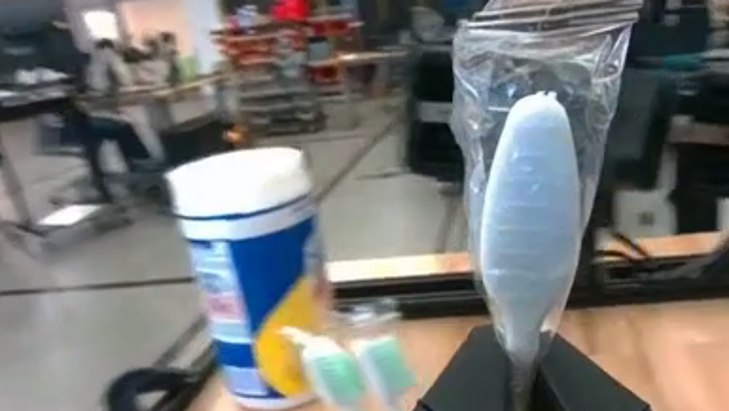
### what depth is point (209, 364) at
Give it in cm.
Looks like 61.9 cm.

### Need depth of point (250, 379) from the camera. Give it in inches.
The camera is 21.3 in from point (250, 379).

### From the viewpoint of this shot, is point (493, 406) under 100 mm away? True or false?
true

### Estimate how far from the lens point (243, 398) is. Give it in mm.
553 mm, roughly.

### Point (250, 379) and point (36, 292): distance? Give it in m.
3.861 m or so.

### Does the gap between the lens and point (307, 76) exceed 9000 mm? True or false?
false

